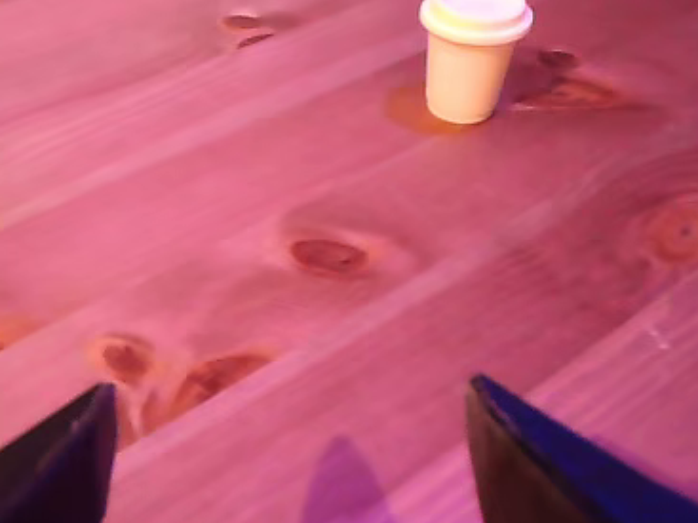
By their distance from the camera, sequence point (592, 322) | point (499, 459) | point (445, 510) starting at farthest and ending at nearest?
1. point (592, 322)
2. point (445, 510)
3. point (499, 459)

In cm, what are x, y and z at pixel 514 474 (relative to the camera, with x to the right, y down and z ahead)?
(2.0, 2.7, 11.4)

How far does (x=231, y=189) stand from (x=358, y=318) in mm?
67

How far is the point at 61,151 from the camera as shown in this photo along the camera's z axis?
0.939 ft

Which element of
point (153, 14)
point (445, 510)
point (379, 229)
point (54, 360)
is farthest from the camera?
point (153, 14)

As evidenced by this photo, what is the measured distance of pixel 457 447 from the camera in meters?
0.212

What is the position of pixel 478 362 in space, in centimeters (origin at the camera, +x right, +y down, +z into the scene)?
(3.3, 2.6, 23.2)

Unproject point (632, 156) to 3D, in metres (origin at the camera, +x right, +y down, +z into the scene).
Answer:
(0.095, -0.036, 0.305)

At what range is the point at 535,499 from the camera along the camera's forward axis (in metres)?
0.108

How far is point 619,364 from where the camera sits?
9.28 inches

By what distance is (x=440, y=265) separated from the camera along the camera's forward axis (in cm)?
25.8

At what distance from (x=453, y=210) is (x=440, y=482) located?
0.099 metres

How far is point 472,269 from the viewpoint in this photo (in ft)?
0.847

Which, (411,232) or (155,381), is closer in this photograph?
(155,381)

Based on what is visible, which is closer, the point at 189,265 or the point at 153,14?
the point at 189,265

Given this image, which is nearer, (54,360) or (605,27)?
(54,360)

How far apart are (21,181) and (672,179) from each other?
212mm

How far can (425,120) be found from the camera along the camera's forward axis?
0.314 meters

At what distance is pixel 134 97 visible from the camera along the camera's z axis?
0.312 metres

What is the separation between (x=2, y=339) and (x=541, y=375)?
0.462 ft

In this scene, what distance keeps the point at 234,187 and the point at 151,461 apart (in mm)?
105

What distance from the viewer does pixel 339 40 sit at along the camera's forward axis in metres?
0.353

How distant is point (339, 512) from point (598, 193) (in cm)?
14.5
